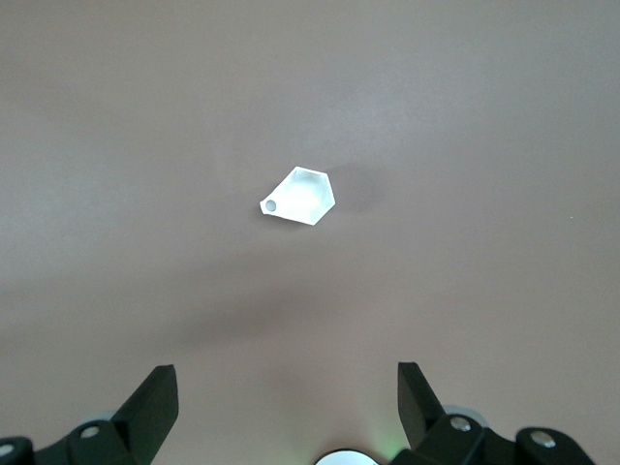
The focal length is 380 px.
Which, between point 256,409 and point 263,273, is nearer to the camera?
point 263,273

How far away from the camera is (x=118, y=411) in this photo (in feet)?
0.39

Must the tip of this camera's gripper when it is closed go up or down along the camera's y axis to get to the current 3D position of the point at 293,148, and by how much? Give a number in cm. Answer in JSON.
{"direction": "up", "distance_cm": 20.1}

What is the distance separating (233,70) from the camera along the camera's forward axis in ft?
1.98

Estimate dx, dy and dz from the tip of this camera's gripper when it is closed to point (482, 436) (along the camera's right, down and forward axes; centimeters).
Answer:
(5.6, -0.5, -6.4)

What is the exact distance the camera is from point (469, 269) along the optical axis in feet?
2.12

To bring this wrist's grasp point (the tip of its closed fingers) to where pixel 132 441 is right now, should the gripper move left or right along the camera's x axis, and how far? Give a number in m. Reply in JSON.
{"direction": "left", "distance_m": 0.045}

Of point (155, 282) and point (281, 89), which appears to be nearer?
point (281, 89)

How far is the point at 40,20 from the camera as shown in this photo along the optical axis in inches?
23.57

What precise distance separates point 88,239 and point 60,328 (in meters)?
0.18

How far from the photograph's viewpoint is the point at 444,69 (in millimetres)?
594

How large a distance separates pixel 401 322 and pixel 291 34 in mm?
517

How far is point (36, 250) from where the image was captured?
66.4 centimetres

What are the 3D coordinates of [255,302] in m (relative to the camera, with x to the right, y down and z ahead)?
(-0.102, 0.123, 0.670)

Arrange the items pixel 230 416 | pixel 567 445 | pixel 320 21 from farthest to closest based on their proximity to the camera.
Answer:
pixel 230 416
pixel 320 21
pixel 567 445

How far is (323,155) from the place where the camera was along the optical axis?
62.3cm

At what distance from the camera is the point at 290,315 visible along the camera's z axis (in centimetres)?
67.2

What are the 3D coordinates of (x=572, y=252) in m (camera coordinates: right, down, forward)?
(0.445, 0.031, 0.637)

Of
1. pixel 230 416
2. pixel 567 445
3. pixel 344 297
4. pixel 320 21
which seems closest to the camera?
pixel 567 445

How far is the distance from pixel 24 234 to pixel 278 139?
484mm

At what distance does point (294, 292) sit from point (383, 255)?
0.554 ft

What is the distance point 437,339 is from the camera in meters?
0.67

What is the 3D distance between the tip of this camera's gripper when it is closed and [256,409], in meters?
0.61

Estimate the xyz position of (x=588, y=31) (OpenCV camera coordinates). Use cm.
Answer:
(42.8, -31.4, 57.7)

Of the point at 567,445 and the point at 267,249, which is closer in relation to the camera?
the point at 567,445

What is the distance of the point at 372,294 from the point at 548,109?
0.42 metres

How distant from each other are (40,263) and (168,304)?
0.793 feet
